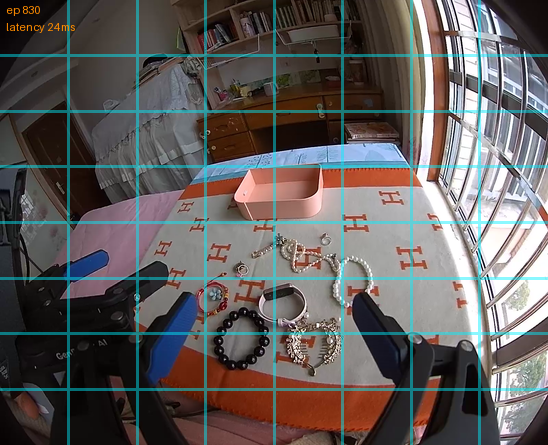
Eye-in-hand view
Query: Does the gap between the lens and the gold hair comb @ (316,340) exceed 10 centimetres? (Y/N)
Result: Y
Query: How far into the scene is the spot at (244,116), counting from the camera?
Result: 114.6 centimetres
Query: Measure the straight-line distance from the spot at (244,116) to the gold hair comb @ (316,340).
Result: 127.9 centimetres
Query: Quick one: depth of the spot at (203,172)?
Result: 68.9 centimetres
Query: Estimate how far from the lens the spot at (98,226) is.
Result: 102.4 centimetres
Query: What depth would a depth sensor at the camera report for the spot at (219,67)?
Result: 128.5 centimetres
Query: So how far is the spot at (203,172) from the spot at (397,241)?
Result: 64.1 centimetres
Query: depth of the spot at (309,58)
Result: 114.3 centimetres
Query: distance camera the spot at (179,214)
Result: 53.9 centimetres
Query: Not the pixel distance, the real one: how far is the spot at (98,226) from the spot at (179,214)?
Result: 103.4 centimetres
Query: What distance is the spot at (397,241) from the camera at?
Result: 30.9 centimetres
